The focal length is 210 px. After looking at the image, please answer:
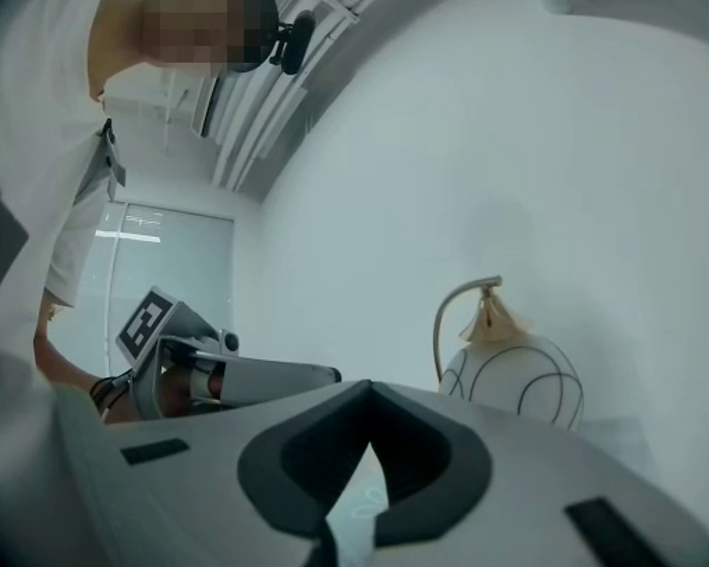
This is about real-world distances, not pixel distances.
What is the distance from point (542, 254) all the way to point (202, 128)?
2.64 meters

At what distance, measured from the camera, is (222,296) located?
1991mm

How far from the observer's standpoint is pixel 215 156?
2121 mm

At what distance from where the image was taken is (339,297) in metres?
1.03

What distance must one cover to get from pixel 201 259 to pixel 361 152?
1.92 m

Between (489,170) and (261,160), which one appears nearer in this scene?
(489,170)

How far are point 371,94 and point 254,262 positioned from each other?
6.450 feet

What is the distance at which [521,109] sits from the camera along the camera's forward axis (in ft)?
1.33

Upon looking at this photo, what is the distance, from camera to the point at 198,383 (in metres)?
0.13

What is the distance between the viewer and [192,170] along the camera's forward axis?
1948mm

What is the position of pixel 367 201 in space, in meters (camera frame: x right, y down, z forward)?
(0.055, -0.378, 0.924)

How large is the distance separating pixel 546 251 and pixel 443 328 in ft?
1.20

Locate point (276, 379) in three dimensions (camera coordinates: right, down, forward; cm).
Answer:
(-5.2, 6.4, 13.1)

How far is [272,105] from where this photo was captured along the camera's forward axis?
4.345 ft

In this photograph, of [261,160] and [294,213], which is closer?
[294,213]

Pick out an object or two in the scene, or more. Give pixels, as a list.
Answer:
- lamp (510, 371)

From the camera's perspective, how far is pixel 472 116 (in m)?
0.54
